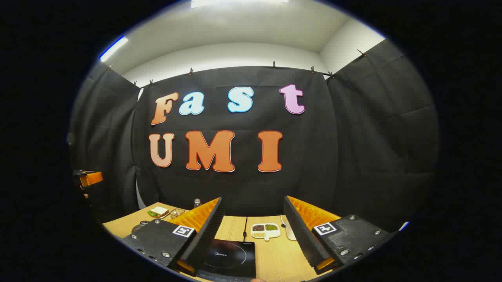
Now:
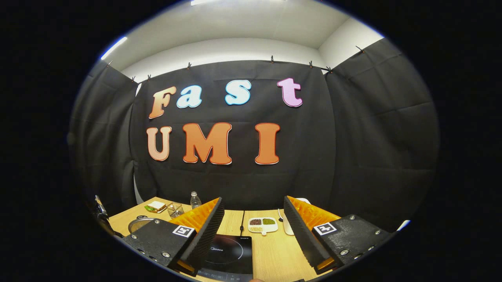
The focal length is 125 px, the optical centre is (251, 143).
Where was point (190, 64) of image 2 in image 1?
[192, 69]
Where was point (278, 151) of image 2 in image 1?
[280, 158]
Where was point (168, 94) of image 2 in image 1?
[170, 101]
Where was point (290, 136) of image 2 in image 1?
[292, 144]
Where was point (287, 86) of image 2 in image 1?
[289, 93]
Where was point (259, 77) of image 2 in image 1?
[262, 84]
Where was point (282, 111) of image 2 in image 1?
[285, 119]
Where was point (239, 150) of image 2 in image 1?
[241, 158]
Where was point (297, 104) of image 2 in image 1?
[299, 111]
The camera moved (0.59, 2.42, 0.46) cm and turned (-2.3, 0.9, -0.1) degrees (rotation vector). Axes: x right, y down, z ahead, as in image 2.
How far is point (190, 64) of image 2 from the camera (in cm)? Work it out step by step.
Same point in image 1: (192, 69)
Lens distortion: too large to triangulate
Depth ~ 85.7 cm
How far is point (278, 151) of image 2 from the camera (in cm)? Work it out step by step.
Same point in image 1: (280, 158)
Lens distortion: small
Without the rotation = (280, 158) rotated by (2.3, -0.9, 0.1) degrees = (278, 153)
Disparity in y = 153 - 151 = 2 px, too small to triangulate
Depth ~ 80.3 cm
